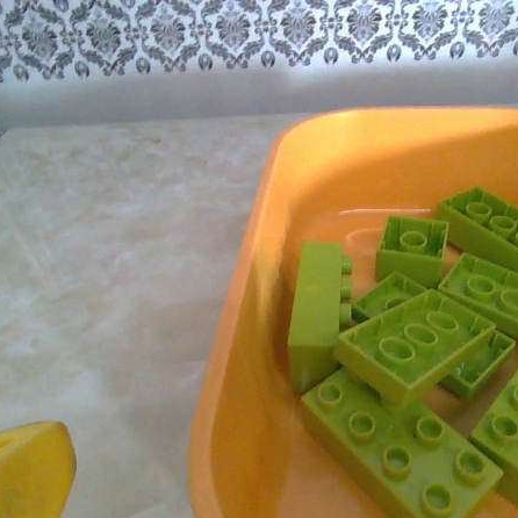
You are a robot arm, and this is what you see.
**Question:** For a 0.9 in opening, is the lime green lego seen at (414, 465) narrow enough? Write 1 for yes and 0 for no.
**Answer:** 0

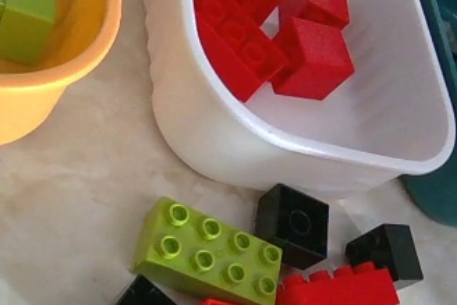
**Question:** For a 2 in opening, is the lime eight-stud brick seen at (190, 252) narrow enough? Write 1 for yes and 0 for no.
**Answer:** 1

